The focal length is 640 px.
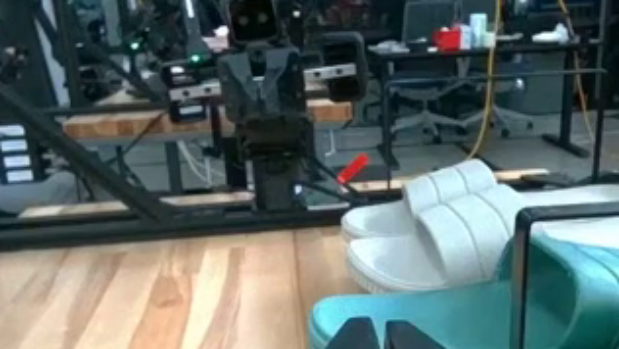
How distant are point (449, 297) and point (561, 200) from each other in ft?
0.608

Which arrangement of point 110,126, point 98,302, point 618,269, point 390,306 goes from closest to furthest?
1. point 618,269
2. point 390,306
3. point 98,302
4. point 110,126

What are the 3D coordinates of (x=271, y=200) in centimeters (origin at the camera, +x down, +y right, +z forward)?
(3.3, -4.5, 76.7)

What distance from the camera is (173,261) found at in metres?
0.674

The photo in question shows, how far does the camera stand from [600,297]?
11.78 inches

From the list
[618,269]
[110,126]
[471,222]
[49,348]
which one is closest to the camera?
[618,269]

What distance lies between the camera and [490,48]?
445.5 cm

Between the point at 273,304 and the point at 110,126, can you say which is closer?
the point at 273,304

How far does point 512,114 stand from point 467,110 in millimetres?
373

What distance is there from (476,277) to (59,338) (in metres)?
0.346

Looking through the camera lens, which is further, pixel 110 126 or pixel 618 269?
pixel 110 126

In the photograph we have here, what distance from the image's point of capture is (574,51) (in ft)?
15.081

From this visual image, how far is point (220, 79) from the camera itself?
585 millimetres

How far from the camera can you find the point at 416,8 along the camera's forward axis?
4.593 meters

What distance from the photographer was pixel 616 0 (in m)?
4.563

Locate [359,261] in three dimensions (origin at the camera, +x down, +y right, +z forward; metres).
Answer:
(0.064, 0.036, 0.459)

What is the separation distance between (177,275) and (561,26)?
4.508m

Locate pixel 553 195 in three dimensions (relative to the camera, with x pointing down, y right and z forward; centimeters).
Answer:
(1.7, 20.2, 52.2)

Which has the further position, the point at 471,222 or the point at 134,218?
the point at 134,218

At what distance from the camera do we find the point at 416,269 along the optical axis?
1.425 feet

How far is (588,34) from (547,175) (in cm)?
424.7

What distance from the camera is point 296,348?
1.590 feet

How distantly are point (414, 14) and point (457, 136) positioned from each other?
1.069 metres
